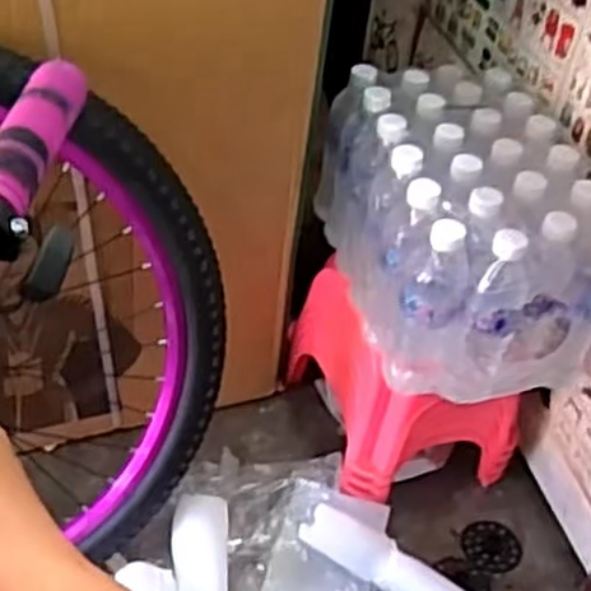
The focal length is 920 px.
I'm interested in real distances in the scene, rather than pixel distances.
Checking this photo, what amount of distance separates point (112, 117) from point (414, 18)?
0.779m

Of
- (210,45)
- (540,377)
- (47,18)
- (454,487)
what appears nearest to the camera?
(47,18)

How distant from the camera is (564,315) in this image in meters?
0.984

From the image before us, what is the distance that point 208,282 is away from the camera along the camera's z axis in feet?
3.124

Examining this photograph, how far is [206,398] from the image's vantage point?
1.006 meters

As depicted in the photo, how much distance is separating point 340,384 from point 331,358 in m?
0.041

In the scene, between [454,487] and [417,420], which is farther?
[454,487]

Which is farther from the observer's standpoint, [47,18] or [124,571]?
[124,571]

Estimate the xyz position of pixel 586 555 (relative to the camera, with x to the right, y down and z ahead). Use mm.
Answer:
(359, 322, 1144)

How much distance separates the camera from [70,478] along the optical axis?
45.45 inches

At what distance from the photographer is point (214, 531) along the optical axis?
42.26 inches

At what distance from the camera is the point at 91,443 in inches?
48.12

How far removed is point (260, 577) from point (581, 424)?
0.429 m

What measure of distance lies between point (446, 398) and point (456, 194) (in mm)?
227

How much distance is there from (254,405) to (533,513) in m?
0.410

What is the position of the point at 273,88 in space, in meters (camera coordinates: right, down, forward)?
(-0.024, -0.219, 0.976)

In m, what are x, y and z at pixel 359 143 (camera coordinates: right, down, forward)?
(0.074, -0.177, 1.077)

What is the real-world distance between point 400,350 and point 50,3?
1.639 ft

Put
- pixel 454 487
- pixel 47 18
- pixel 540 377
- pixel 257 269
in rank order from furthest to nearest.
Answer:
pixel 454 487, pixel 257 269, pixel 540 377, pixel 47 18

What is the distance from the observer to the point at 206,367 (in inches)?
39.18

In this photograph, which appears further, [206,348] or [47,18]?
[206,348]

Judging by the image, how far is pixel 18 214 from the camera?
43.8 centimetres

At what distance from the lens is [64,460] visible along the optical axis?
1165 millimetres
